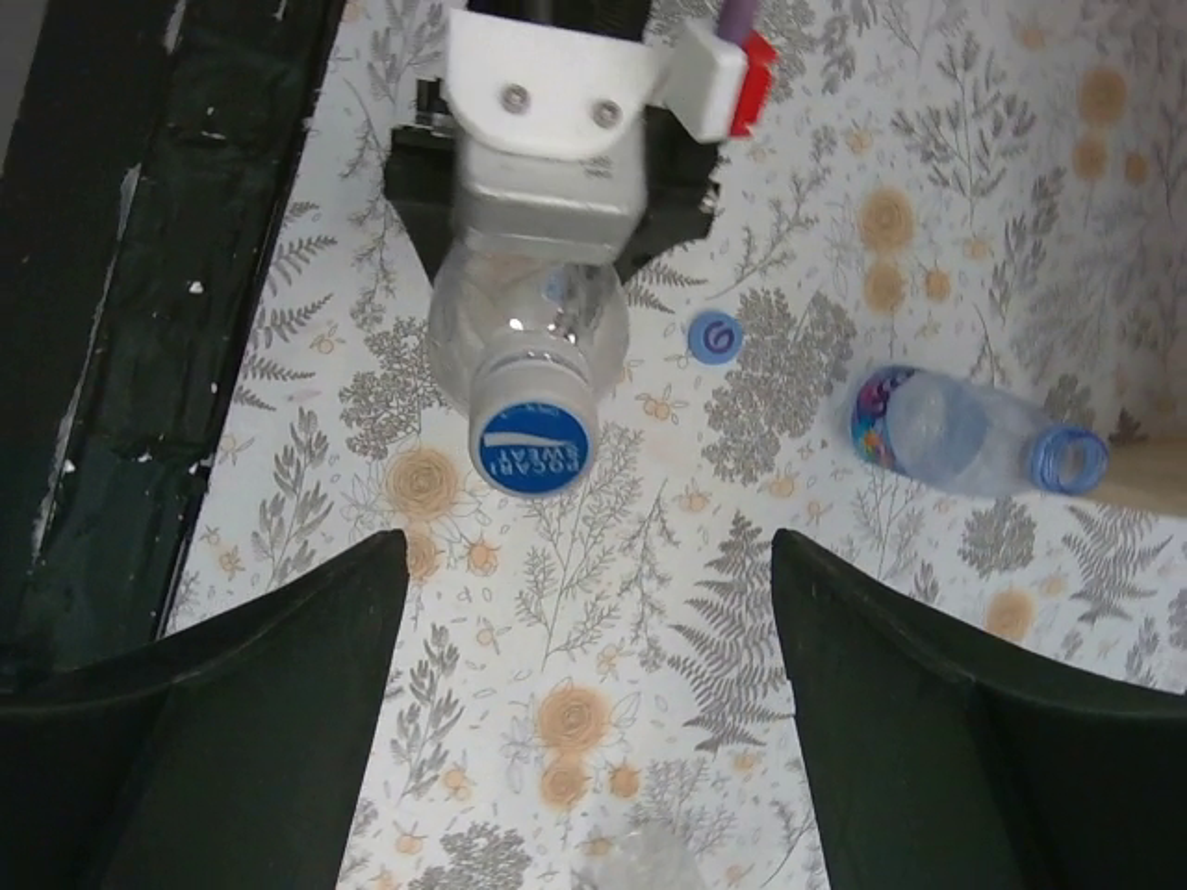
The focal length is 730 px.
Question: To crop this photo so the labelled bottle at (961, 436) is cut out but the small round blue plastic cap at (714, 332) stays in, which side should be trimmed: left or right? Return JSON.
Answer: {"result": "right"}

Question: Would pulling the labelled bottle at (961, 436) to the left bring it closer to the centre of the photo? Return JSON.
Answer: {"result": "yes"}

